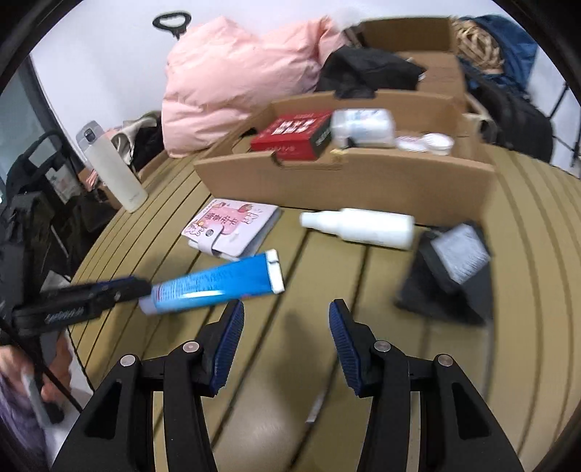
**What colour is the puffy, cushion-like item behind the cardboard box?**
Pale pink

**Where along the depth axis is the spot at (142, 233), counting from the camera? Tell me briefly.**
Around 31.5 cm.

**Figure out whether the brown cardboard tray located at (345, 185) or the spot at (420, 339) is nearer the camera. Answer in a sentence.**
Pretty sure it's the spot at (420, 339).

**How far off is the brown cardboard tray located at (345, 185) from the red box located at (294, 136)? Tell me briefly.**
~13.7 cm

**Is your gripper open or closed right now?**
Your question is about my gripper, and it is open.

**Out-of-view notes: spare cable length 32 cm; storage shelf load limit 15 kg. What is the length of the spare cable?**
32 cm

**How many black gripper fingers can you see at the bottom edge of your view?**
Two

